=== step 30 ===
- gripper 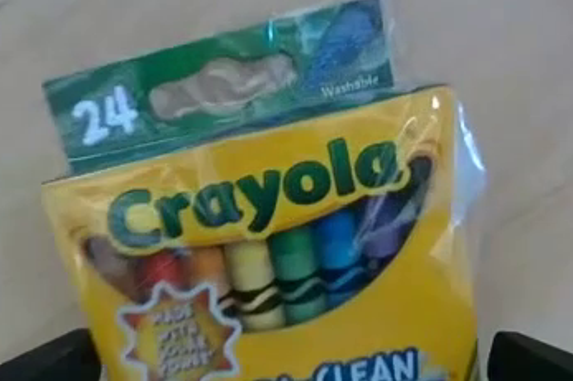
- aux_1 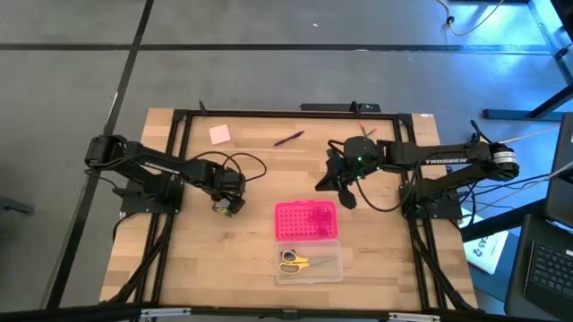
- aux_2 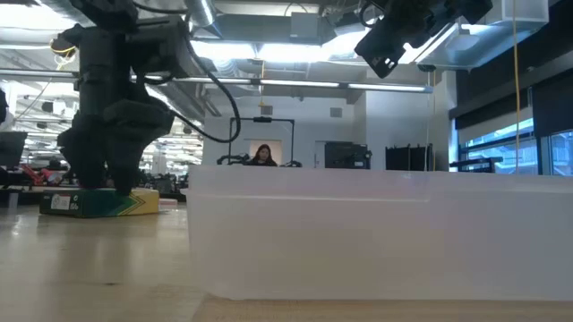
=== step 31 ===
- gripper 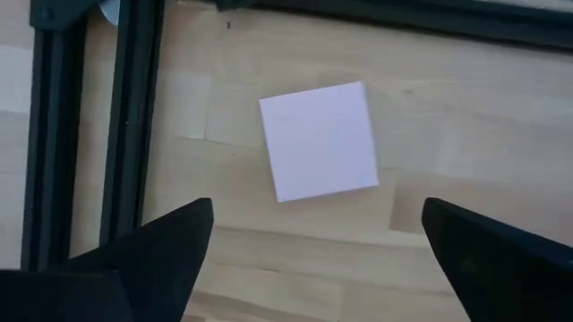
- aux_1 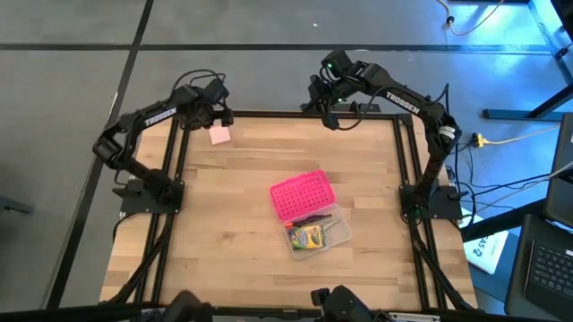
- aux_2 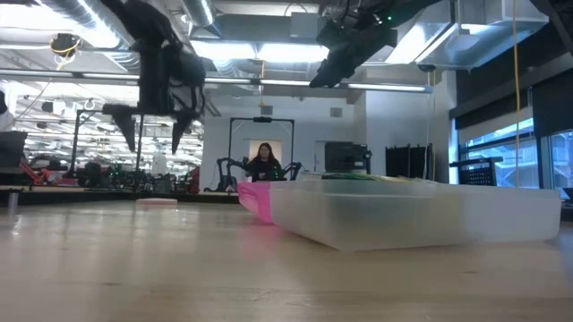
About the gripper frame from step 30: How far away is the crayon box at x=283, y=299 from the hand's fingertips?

0.020 m.

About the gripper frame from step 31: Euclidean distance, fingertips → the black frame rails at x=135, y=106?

0.158 m.

